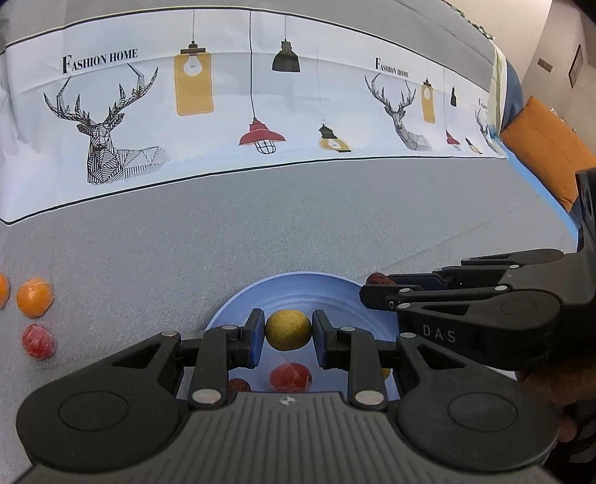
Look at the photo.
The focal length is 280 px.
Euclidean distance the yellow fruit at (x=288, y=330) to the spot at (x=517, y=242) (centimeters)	58
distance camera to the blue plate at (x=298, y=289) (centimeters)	25
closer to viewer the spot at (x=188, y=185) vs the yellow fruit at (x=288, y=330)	yellow fruit at (x=288, y=330)
